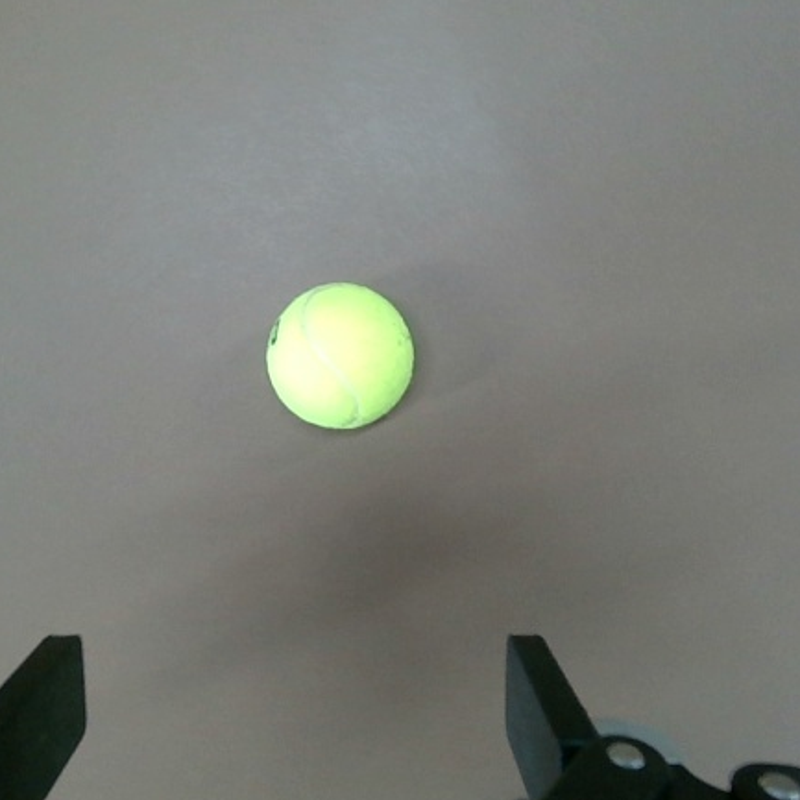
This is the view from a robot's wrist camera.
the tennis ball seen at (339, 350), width Close to 6.3 cm.
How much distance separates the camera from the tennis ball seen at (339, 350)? Depth: 29.8 cm.
